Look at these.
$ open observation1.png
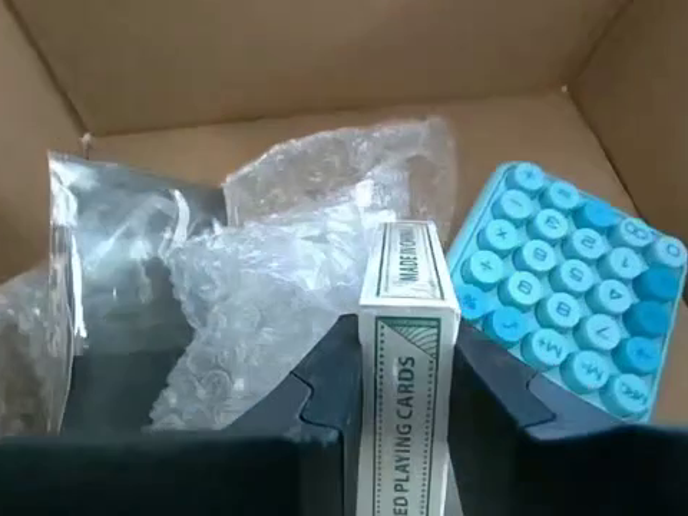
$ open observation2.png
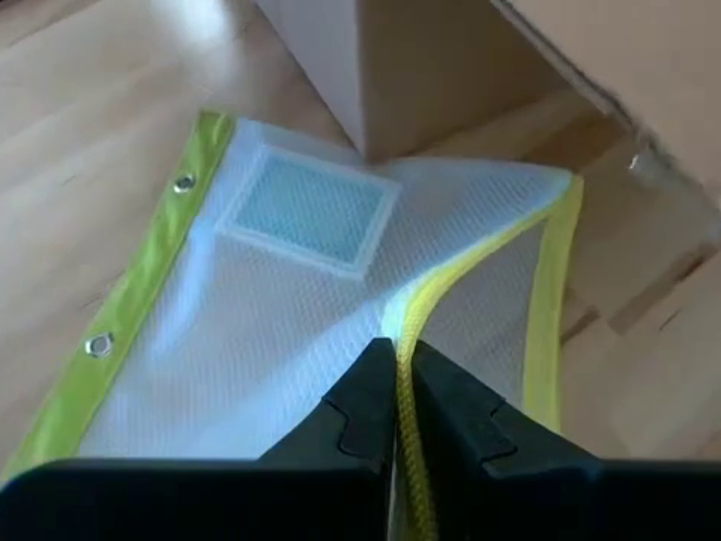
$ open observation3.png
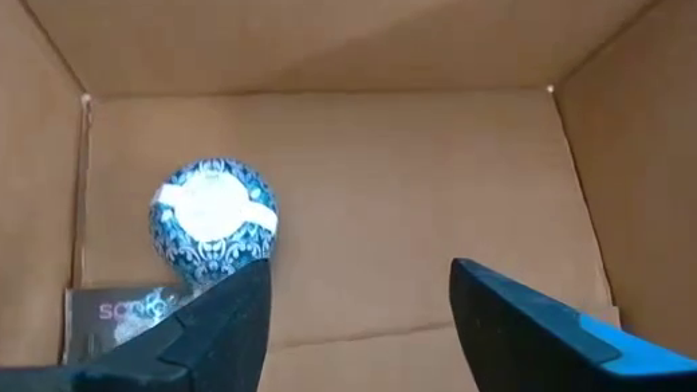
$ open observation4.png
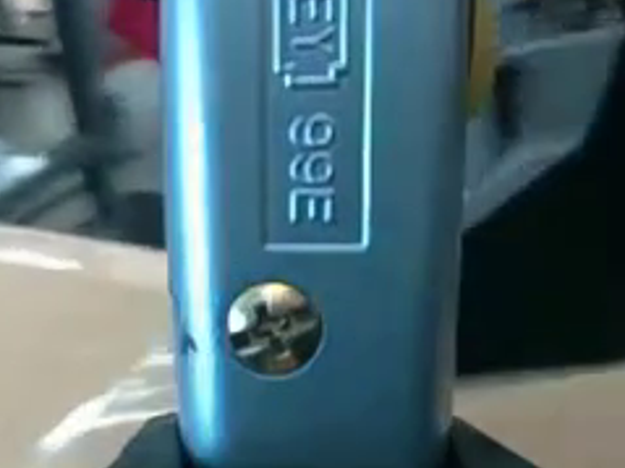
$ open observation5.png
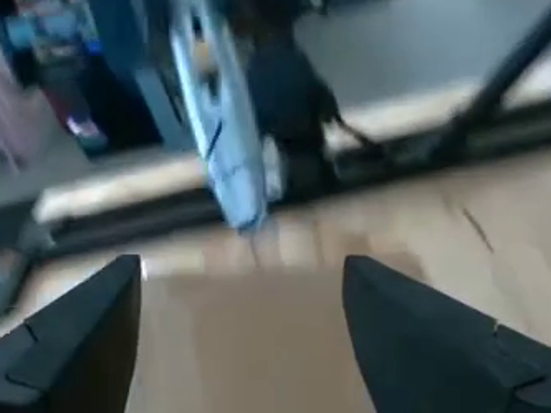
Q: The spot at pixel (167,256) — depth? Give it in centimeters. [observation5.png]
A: I'd estimate 60.9 centimeters.
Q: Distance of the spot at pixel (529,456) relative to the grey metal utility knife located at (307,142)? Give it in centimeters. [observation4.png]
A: That's roughly 15.7 centimeters.
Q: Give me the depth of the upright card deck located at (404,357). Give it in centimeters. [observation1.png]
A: That's 8.5 centimeters.
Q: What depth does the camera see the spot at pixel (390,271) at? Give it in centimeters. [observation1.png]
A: Close to 10.0 centimeters.
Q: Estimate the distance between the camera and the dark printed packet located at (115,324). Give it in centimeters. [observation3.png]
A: About 21.7 centimeters from the camera.
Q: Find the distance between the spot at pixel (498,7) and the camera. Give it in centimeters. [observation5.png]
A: Roughly 265.1 centimeters from the viewpoint.
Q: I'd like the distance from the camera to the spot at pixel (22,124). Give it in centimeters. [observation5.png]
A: Around 276.4 centimeters.
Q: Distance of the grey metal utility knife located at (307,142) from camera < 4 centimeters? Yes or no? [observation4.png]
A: No.
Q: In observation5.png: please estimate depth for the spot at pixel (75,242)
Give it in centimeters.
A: Roughly 64.7 centimeters from the viewpoint.
